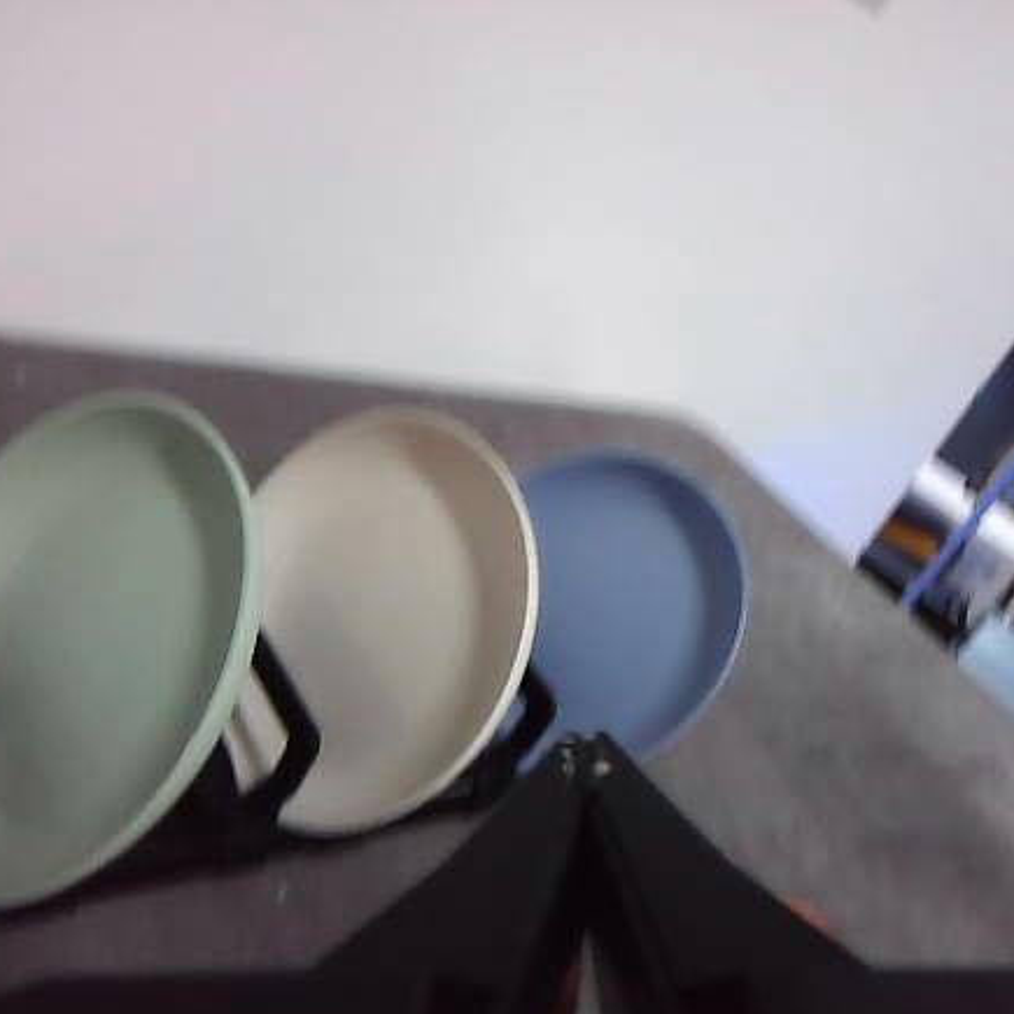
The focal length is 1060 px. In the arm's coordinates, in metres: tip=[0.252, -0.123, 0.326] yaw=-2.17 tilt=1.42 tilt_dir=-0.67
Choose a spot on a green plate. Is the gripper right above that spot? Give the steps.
Green plate: pixel (68, 639)
Going straight down, the gripper lands: below the picture
Gap right in the picture ≈ -0.122 m
Gap up in the picture ≈ 0.256 m
Picture right, in the arm's axes = (cos(yaw), sin(yaw)) = (cos(-2.17), sin(-2.17)) = (-0.564, -0.826)
Picture up, in the arm's axes = (-sin(yaw), cos(yaw)) = (0.826, -0.564)
Move = gap right × picture right + gap up × picture up = -0.122 × (-0.564, -0.826) + 0.256 × (0.826, -0.564) = (0.280, -0.044) m
New position = tip + move = (0.252, -0.123) + (0.280, -0.044) = (0.532, -0.167) m
Length of the move = √(0.280² + (-0.044)²) = 0.283 m
Lined up (within 0.02 m)? 0.283 ≥ 0.02, so no
